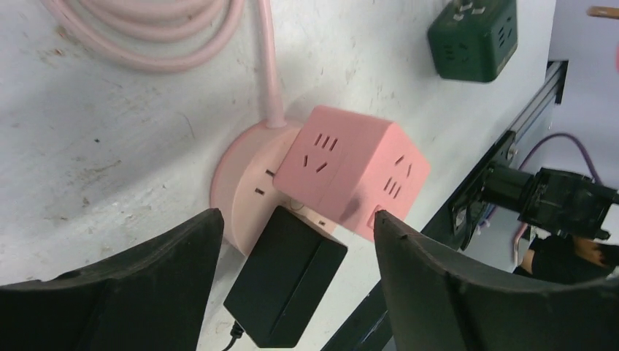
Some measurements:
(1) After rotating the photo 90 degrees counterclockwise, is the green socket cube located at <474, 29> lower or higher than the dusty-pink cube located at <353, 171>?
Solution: higher
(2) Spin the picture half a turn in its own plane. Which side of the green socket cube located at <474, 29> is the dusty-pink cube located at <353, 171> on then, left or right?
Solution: right
